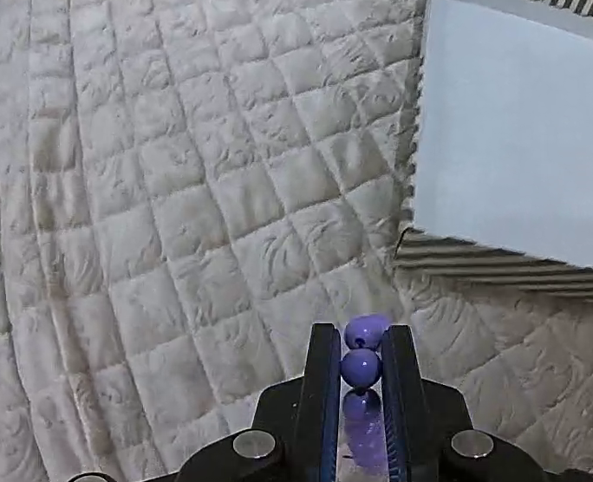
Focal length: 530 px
**Question:** How much farther from the camera is the bed located at column 60, row 167 than the spot at column 198, row 350 (cm)? Just the number.
**Answer:** 4.0

**Question:** Taking 9cm as the threshold, is the spot at column 250, row 383 beyond it from the camera? Reply YES or NO.
**Answer:** YES

**Question:** Which is more close to camera, the spot at column 123, row 378 or the spot at column 475, row 453?
**Answer:** spot at column 475, row 453

**Question:** How far from the camera would you say the spot at column 493, row 336 is (cm)? Just the number.
**Answer:** 22.9

**Question:** 50cm — is the spot at column 444, row 215 closer than that to the camera? Reply YES or NO.
**Answer:** YES

**Question:** Tell me the distance between the camera and the spot at column 437, row 157. (in cm) Just the number.
**Answer:** 27.1

